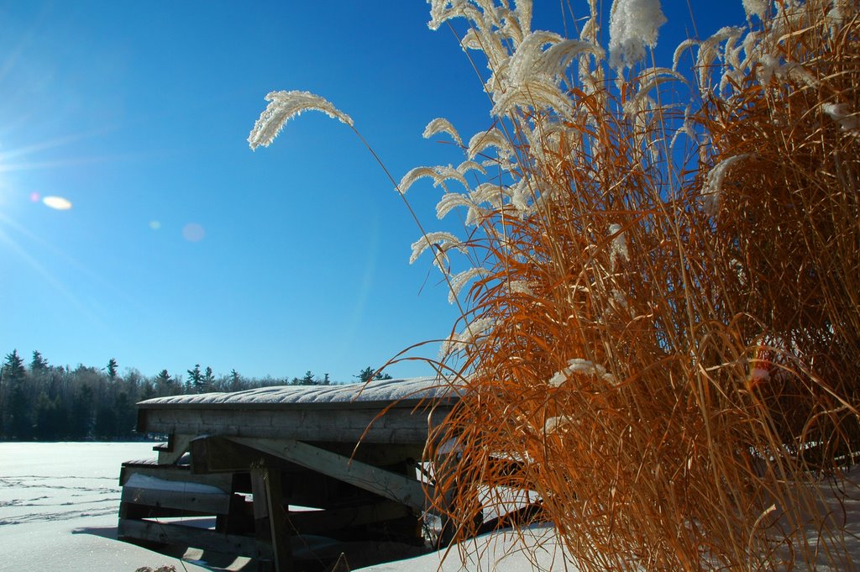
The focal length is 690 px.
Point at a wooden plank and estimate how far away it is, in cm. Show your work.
Pixel: (296, 424)
Edge pixels: (138, 419), (435, 424)
Size in the image = √((435 − 138)² + (424 − 419)²) = 297 px
Actual size ≈ 209.4 cm
Distance = focal length × actual size ÷ size in the image = 690 × 209.4 ÷ 297 = 486.5 cm
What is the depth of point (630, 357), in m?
2.341
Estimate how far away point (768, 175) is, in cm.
256.5
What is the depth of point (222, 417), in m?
5.383
